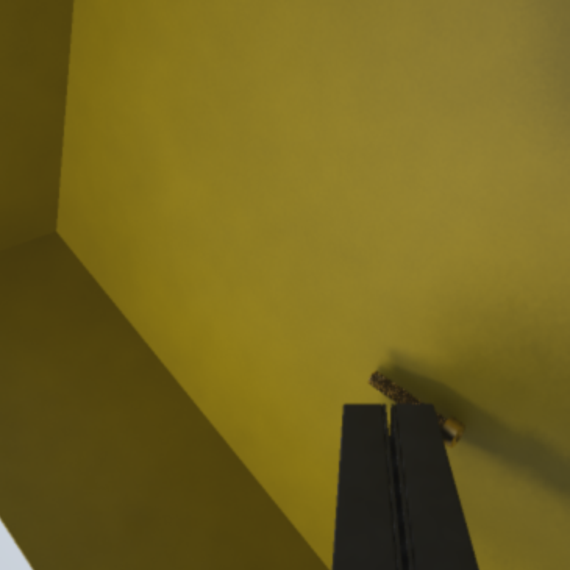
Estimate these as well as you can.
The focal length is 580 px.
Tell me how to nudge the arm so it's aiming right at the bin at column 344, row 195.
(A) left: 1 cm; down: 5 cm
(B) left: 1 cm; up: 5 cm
(B) left: 1 cm; up: 5 cm
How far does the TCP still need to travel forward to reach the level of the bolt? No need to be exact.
1 cm.
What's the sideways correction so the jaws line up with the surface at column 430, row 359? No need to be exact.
Right: 1 cm.
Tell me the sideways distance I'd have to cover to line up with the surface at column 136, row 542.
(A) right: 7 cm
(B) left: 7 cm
(B) left: 7 cm
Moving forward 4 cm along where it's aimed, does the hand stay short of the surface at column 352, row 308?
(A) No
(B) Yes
(A) No
